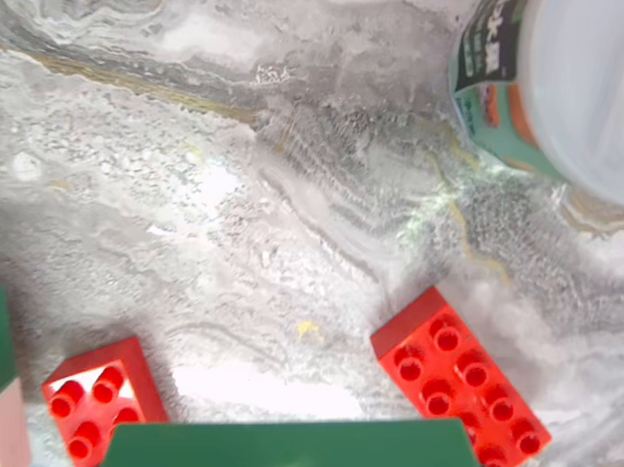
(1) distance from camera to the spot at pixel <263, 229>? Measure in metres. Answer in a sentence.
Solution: The estimated depth of the spot at pixel <263, 229> from the camera is 0.187 metres.
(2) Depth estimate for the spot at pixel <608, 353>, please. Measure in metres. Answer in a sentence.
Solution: The z-distance from the camera to the spot at pixel <608, 353> is 0.204 metres.
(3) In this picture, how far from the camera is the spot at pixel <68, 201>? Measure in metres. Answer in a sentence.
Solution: Relative to the camera, the spot at pixel <68, 201> sits at a depth of 0.181 metres.
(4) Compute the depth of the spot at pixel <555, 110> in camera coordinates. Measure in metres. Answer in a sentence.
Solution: The estimated depth of the spot at pixel <555, 110> from the camera is 0.114 metres.
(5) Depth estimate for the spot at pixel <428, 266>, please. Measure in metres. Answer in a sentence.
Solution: From the lens, the spot at pixel <428, 266> is about 0.193 metres away.
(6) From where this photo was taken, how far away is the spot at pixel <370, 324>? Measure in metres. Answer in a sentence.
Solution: The spot at pixel <370, 324> has a depth from the camera of 0.197 metres.
